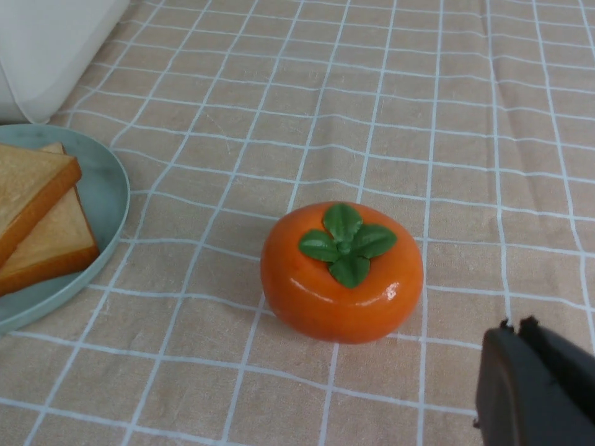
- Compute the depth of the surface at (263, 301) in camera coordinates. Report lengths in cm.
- 33.3 cm
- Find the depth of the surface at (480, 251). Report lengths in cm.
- 35.9 cm
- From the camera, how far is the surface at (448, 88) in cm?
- 48.8 cm
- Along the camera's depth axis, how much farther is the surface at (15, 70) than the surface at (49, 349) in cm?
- 7.8 cm
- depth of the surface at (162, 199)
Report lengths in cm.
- 39.3 cm
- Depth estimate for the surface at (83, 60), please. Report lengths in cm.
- 46.8 cm
